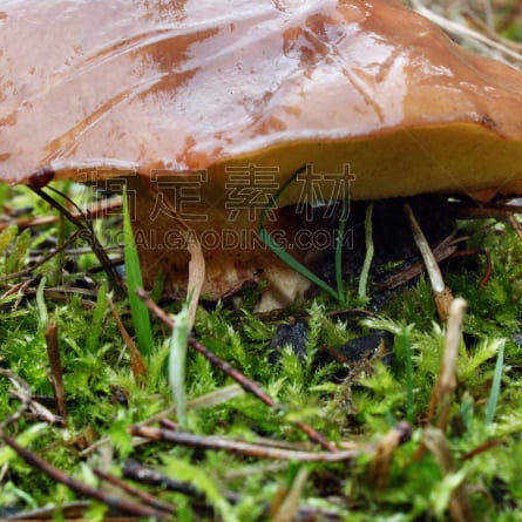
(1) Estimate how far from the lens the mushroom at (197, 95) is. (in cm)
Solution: Approx. 10.7 centimeters.
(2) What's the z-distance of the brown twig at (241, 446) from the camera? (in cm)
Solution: Approx. 10.3 centimeters.
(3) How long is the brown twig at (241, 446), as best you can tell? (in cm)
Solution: Approx. 2.4 centimeters.
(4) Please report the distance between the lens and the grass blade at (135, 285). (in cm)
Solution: Approx. 11.7 centimeters.
